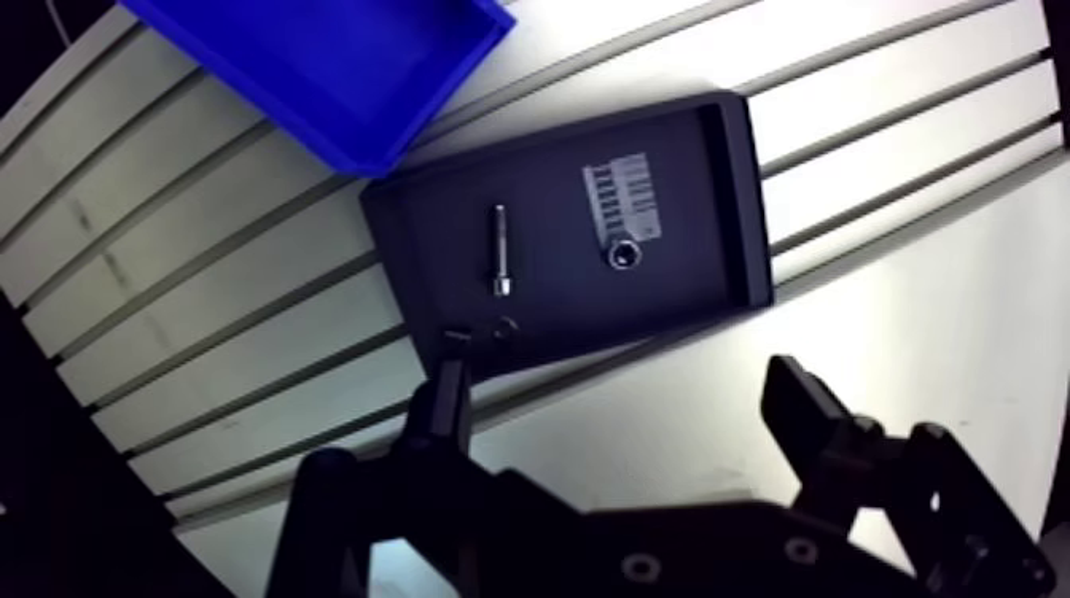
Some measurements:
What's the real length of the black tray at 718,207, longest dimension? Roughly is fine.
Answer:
8 in.
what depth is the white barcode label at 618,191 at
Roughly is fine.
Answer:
Depth: 13 in.
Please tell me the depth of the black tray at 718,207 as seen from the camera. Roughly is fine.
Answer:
About 13 in from the camera.
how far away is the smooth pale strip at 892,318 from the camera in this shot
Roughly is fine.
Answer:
14 in.
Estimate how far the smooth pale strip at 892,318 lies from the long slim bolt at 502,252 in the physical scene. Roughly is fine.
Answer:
Roughly 11 in.
